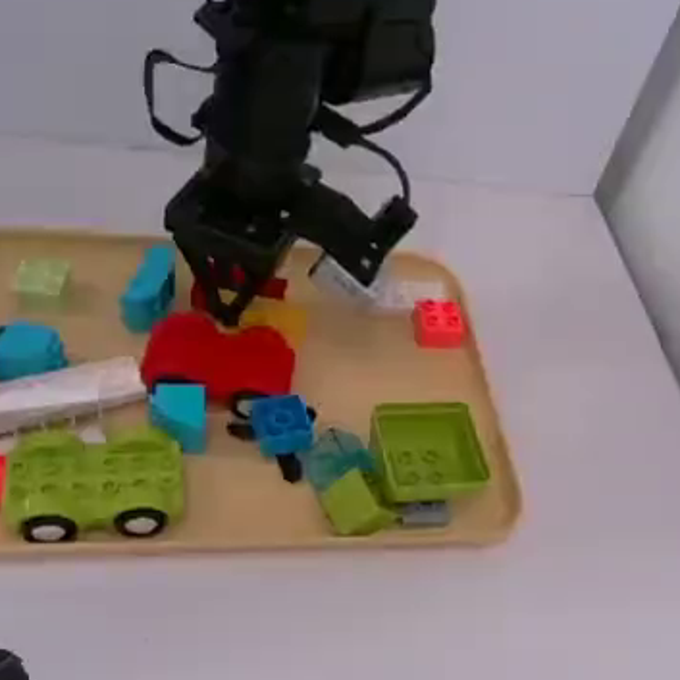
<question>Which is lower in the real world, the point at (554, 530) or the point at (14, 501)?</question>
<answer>the point at (554, 530)</answer>
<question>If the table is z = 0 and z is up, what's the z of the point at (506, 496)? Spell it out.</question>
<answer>zero inches</answer>
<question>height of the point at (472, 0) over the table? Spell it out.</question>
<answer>seven inches</answer>
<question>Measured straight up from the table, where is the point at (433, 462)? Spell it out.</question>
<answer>one inch</answer>
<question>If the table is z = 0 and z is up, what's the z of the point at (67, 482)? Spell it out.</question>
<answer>one inch</answer>
